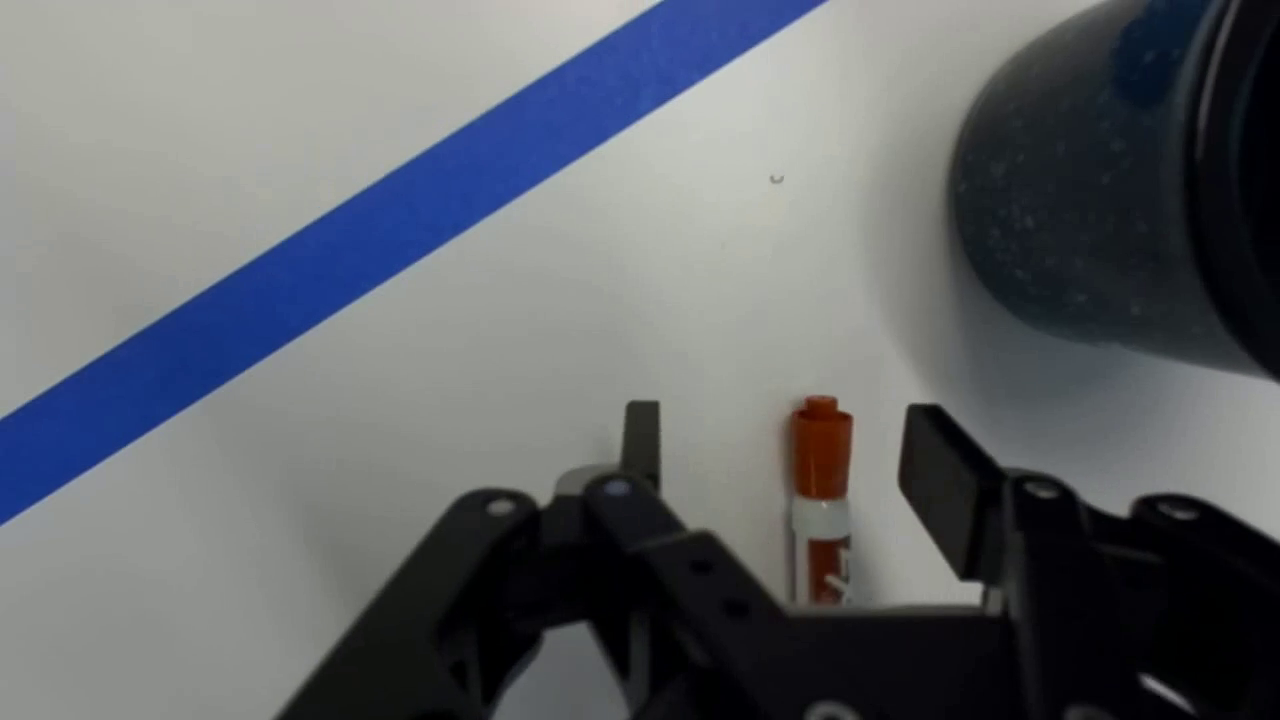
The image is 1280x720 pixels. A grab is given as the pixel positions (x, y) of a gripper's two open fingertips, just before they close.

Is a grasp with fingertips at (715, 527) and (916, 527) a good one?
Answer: Yes

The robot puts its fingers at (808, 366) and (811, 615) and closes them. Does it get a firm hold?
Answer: Yes

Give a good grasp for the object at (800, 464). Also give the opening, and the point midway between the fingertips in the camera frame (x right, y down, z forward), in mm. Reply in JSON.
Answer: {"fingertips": [[755, 496], [878, 491]], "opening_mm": 38, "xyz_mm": [52, 40, 221]}

